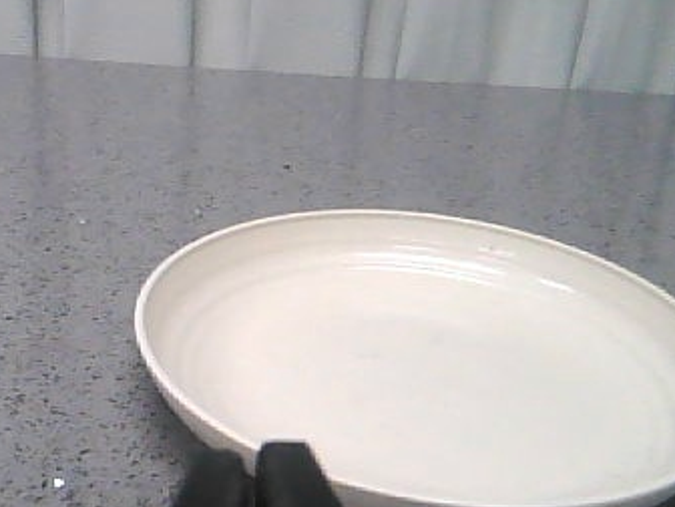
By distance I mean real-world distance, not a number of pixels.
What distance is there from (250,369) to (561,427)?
0.10 m

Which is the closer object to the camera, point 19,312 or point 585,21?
point 19,312

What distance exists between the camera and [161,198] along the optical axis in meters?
0.50

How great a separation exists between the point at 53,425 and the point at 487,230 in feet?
0.66

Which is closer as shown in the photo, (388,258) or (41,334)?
(41,334)

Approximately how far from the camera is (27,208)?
0.48m

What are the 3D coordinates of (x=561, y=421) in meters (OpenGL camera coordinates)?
(0.072, -0.055, -0.332)

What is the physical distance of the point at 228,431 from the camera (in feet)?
0.88

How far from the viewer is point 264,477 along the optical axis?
10.4 centimetres

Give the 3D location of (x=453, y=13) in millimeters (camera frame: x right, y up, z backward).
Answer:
(85, 177, -747)

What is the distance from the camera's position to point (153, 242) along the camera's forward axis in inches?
17.76

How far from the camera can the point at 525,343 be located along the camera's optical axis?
37.7cm

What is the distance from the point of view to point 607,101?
746 mm

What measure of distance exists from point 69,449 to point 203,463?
0.21 meters

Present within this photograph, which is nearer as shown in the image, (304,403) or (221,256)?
(304,403)

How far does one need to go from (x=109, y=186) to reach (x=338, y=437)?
253 mm

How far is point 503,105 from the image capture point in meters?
0.72

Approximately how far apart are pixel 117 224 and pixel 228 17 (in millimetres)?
329

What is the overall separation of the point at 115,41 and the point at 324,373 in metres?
0.48

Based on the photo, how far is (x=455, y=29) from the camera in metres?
0.75

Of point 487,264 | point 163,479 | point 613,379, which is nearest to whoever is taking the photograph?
point 163,479

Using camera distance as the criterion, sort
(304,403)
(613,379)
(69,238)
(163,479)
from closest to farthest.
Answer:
(163,479)
(304,403)
(613,379)
(69,238)

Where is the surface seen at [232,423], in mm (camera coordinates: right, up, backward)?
(-33, -53, -309)
